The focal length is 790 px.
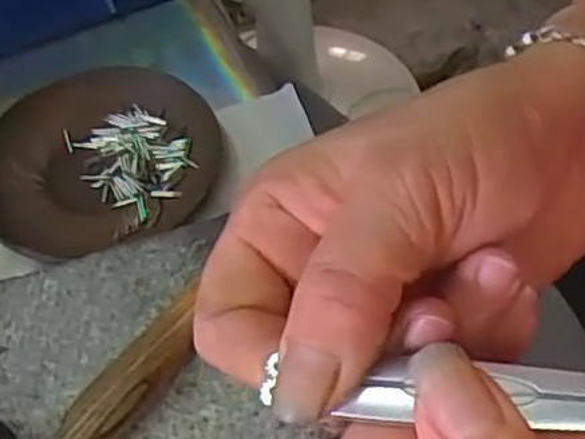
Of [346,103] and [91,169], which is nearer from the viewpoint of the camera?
[91,169]

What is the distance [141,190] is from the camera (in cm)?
37.2

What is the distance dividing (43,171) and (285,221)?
0.716 feet

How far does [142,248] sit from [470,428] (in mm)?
168

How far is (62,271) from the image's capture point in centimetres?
28.5

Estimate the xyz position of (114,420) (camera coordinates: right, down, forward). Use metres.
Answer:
(-0.053, 0.060, 0.235)

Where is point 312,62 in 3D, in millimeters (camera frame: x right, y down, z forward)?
(28, -217, 1088)

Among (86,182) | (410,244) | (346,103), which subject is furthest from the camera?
(346,103)

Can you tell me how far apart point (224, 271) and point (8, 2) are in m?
0.292

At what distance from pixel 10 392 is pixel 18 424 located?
0.012 meters

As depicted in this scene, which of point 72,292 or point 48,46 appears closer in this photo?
point 72,292

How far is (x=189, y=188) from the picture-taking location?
1.212 feet

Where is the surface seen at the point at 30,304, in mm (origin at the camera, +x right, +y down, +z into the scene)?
(-93, 30, 278)

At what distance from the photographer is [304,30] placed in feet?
3.451

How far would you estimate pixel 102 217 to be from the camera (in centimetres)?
36.7

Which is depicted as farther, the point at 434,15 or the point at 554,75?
the point at 434,15

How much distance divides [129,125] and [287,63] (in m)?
0.695

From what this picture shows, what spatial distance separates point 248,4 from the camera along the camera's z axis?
1.405 metres

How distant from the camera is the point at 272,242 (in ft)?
0.652

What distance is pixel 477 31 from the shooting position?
121.7 centimetres

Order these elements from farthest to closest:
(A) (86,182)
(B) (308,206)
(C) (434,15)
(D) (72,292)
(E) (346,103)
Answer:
(C) (434,15) → (E) (346,103) → (A) (86,182) → (D) (72,292) → (B) (308,206)

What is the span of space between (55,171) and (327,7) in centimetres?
102.0

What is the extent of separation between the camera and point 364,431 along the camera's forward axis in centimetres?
16.9
